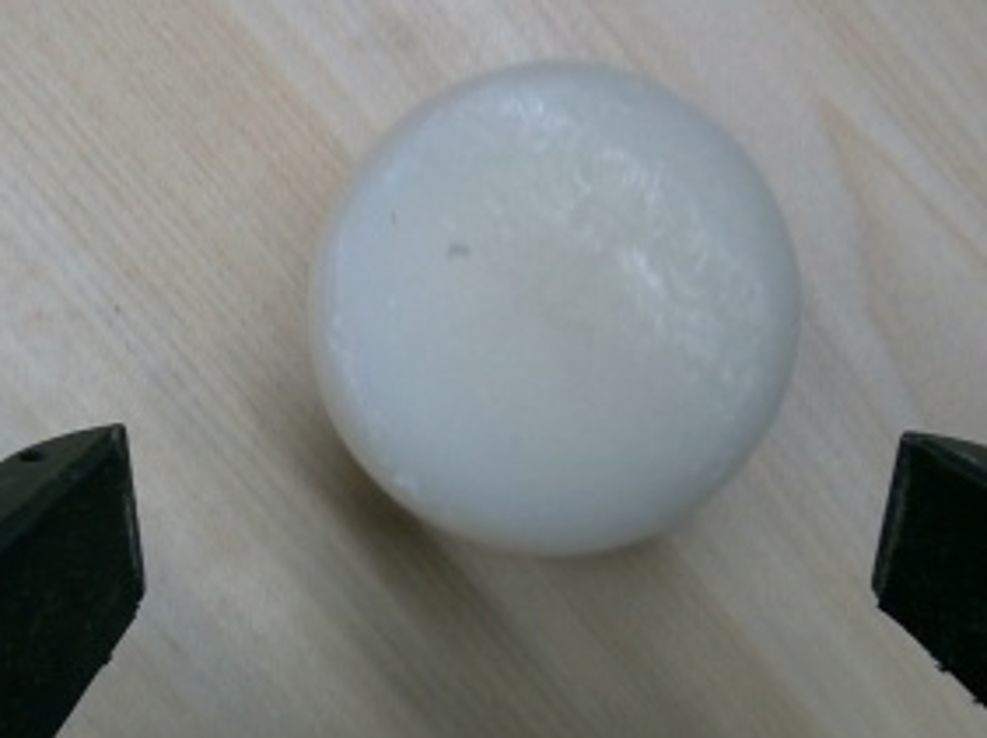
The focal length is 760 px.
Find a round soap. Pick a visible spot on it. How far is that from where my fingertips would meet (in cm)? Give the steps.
Where the fingertips would meet: at (499, 449), depth ≈ 11.2 cm
Round soap: at (558, 292), depth ≈ 9.4 cm
Forward = object depth − fingertip depth = 9.4 − 11.2 = -1.8 cm
Right of the fingertips ≈ 0.6 cm
Down from the fingertips ≈ -2.0 cm
Straight-line distance = √(forward² + right² + down²) = √((-1.8)² + 0.6² + (-2.0)²) = 2.8 cm
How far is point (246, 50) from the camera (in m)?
0.129
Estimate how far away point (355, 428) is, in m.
0.097
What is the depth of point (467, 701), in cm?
13.3
